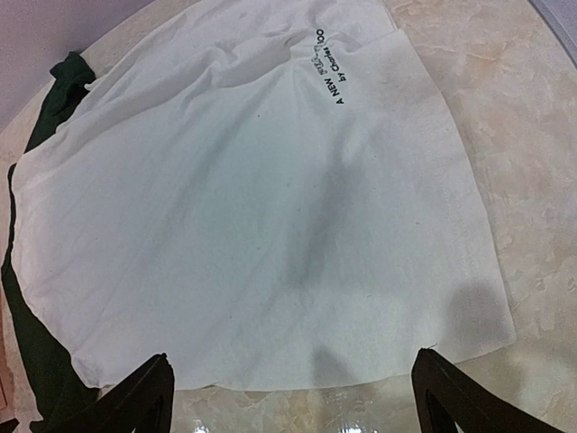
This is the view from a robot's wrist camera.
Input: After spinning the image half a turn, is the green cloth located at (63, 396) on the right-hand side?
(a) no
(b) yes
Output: (b)
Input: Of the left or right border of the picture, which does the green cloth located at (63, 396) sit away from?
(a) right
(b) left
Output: (a)
